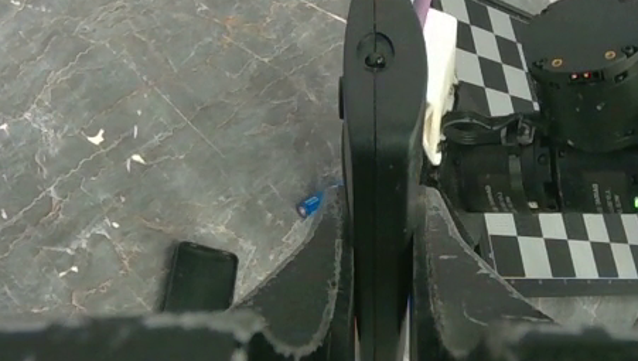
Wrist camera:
**Pick the farther one: the point at [395, 293] or the point at [249, 9].**
the point at [249, 9]

**how far is it the point at [232, 146] to the point at [395, 293]**
roughly 307 millimeters

**What's the depth to the point at [528, 255]?**
roughly 508 millimeters

**the depth at the point at [583, 34]?**
roughly 248 millimeters

**Tell me how far into the scene the point at [231, 242] sits, measured from the camera.**
roughly 390 millimeters

**For this image, determine the depth of the point at [232, 146].**
roughly 414 millimeters

**What distance is there between the point at [249, 9] and the point at [583, 34]?**
roughly 277 millimeters

**How far from the camera would you say the point at [33, 96] is?**
roughly 355 millimeters

